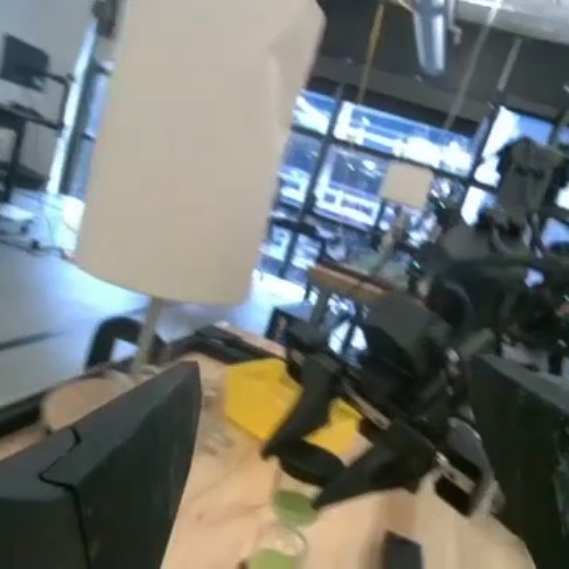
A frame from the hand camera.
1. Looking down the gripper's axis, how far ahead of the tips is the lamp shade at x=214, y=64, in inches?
11.6 in
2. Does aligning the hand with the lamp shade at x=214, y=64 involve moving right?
No
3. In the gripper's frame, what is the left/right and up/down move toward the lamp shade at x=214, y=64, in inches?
Left: 2.7 in, then up: 3.2 in
